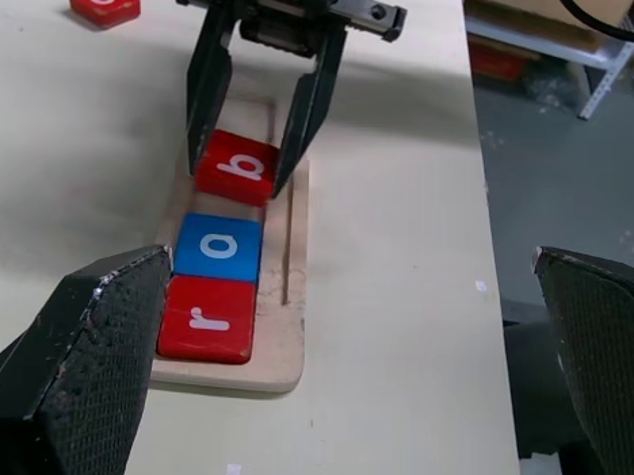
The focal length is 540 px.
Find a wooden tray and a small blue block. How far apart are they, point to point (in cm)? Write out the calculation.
Wooden tray: at (272, 370), depth ≈ 18.4 cm
Small blue block: at (218, 248), depth ≈ 20.7 cm
Offset across the image ≈ 4.7 cm
Depth offset = 20.7 - 18.4 = 2.3 cm
Total distance = √(offset across the image² + depth offset²) = √(4.7² + 2.3²) = 5.2 cm
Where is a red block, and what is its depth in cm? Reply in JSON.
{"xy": [206, 326], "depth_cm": 18.5}
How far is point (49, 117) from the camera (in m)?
0.252
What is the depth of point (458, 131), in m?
0.309
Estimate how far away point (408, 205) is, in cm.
25.9
